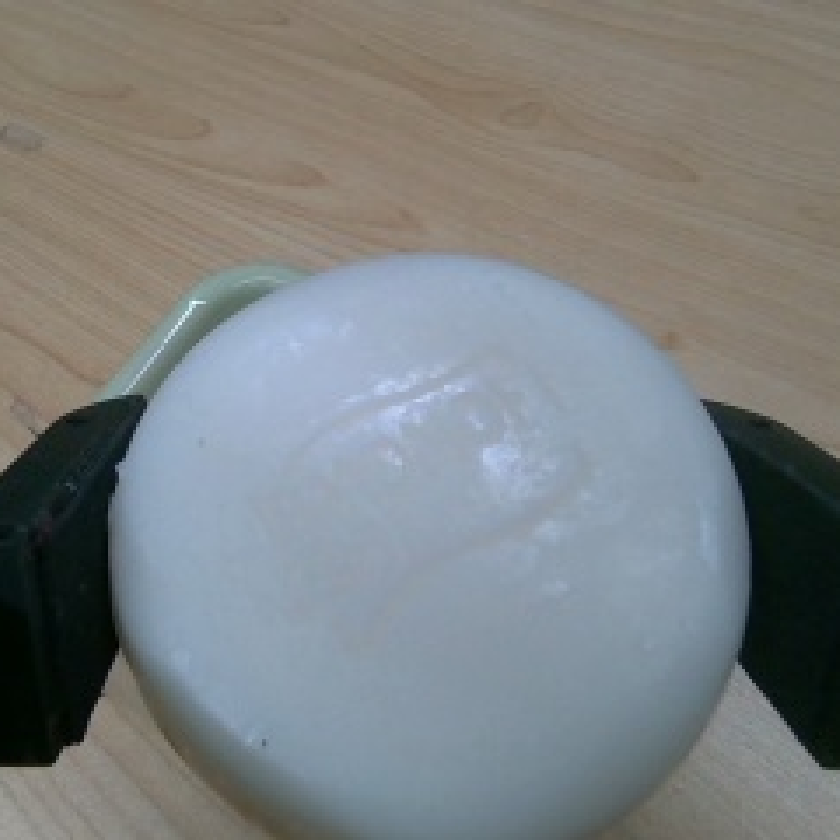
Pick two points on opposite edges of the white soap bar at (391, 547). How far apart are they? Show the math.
Real size ≈ 6.2 cm
Endpoints: (113, 547), (747, 547)
Size in the image = 747 − 113 = 634 px
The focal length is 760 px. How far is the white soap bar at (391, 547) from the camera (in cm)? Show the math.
Distance from the camera = focal length × real size ÷ size in the image = 760 × 6.2 ÷ 634 = 7.4 cm
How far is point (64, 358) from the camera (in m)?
0.215
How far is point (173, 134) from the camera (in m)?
0.261
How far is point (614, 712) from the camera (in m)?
0.065
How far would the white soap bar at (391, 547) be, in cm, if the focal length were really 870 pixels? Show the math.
Distance from the camera = focal length × real size ÷ size in the image = 870 × 6.2 ÷ 634 = 8.5 cm
